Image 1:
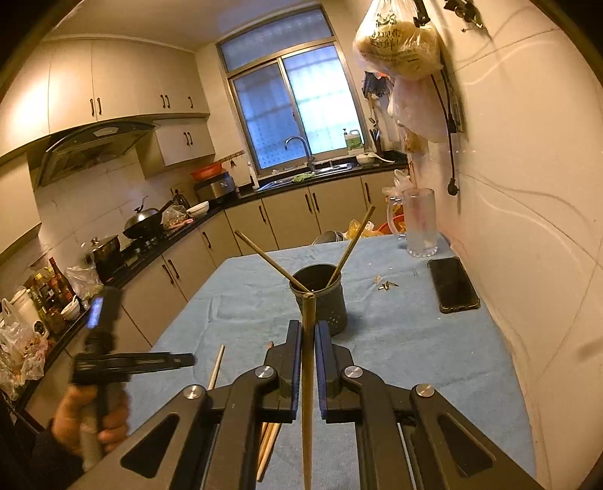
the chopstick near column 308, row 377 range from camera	112 millimetres
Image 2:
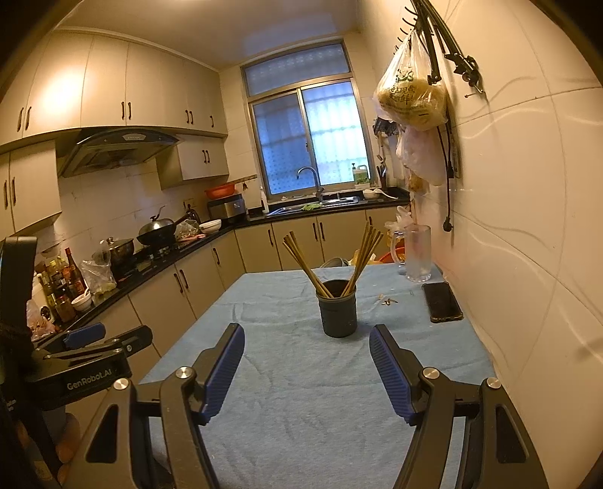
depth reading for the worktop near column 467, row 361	307 millimetres
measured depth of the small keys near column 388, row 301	543 millimetres
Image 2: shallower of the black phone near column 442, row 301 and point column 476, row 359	point column 476, row 359
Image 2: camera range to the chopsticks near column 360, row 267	431 millimetres
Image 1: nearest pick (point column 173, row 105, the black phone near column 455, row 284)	the black phone near column 455, row 284
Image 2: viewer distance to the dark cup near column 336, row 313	439 millimetres
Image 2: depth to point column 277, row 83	1877 millimetres
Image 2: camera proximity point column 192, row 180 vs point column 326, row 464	point column 326, row 464
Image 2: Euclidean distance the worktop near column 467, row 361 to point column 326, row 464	287 millimetres
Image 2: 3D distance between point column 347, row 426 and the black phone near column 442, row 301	365 millimetres
